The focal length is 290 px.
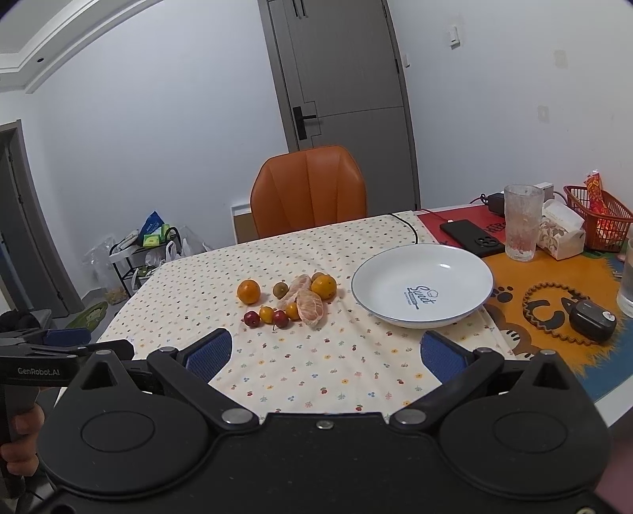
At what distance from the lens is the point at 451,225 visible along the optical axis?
0.617 m

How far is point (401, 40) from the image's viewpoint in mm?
1527

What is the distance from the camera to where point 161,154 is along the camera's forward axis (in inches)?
73.82

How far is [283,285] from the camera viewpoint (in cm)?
50.0

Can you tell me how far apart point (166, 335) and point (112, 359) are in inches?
17.79

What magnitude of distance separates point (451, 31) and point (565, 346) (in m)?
1.344

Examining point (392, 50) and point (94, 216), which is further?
point (94, 216)

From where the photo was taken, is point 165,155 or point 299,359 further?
point 165,155

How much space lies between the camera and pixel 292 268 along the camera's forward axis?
23.30 inches

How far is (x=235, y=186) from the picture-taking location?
6.705 feet

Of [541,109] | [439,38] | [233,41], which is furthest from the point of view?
[233,41]

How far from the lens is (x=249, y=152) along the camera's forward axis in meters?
1.945

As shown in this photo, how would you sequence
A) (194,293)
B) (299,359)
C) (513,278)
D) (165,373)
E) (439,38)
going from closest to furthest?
(165,373), (299,359), (513,278), (194,293), (439,38)

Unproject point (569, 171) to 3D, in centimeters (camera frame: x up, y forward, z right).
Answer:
(25.6, 60.1, 70.0)

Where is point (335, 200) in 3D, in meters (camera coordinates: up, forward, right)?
(0.249, 1.197, 0.043)

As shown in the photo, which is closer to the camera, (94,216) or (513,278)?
(513,278)

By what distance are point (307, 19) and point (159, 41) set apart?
111.0 centimetres

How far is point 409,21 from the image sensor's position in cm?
128.7

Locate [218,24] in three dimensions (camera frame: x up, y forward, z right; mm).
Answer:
(1674, 1482, -754)

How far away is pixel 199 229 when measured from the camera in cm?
215.9

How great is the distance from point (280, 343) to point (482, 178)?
1.174 metres

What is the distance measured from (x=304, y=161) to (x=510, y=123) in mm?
850

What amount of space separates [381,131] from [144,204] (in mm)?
1910
